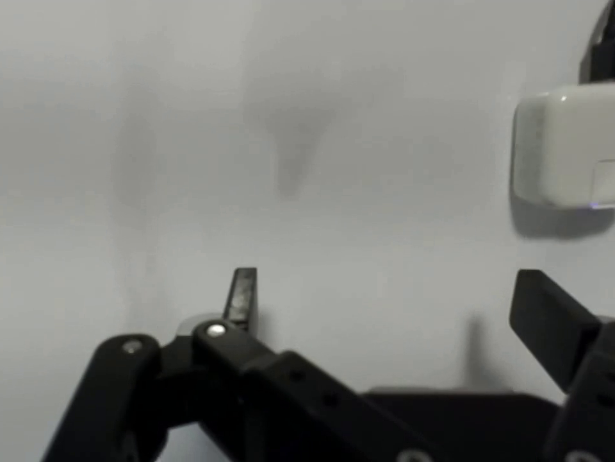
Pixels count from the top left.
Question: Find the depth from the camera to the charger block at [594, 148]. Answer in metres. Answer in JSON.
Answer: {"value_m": 0.178}

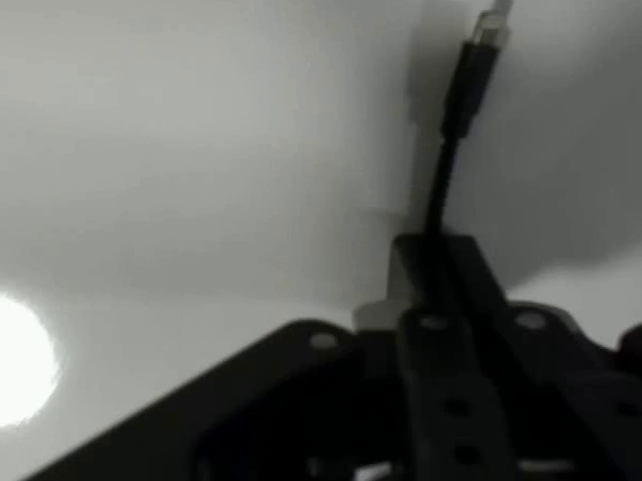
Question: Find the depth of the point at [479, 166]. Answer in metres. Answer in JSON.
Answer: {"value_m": 0.171}

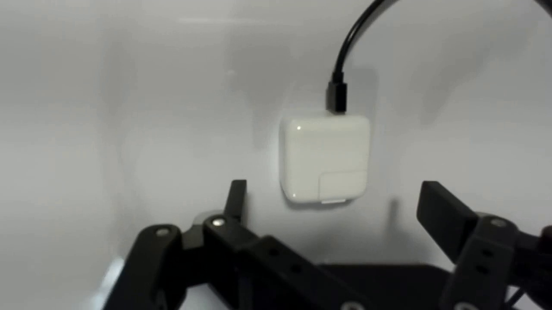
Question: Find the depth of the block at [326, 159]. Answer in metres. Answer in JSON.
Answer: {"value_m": 0.165}

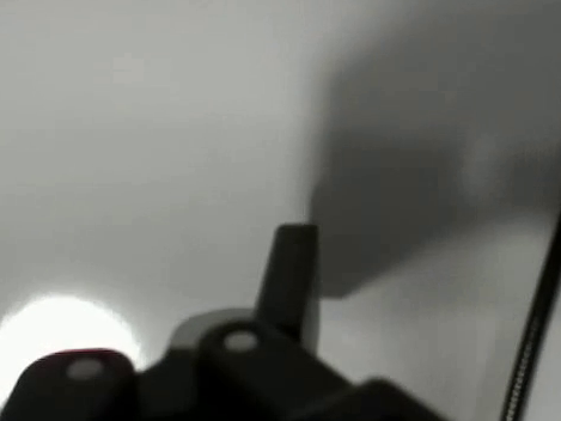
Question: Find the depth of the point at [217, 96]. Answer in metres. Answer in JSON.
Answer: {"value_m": 0.166}

